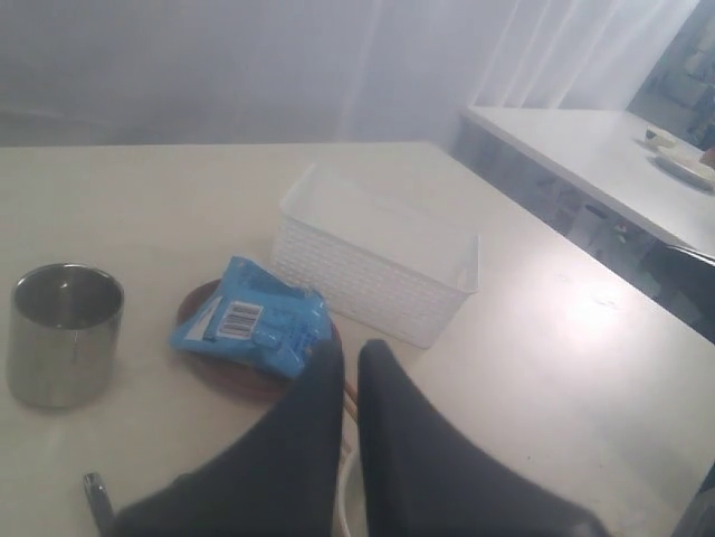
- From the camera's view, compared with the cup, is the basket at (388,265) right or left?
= right
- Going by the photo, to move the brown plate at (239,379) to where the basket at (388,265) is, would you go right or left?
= right
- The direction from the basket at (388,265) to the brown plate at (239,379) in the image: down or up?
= down
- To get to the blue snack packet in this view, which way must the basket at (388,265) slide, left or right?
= left
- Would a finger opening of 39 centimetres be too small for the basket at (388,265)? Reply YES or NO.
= NO
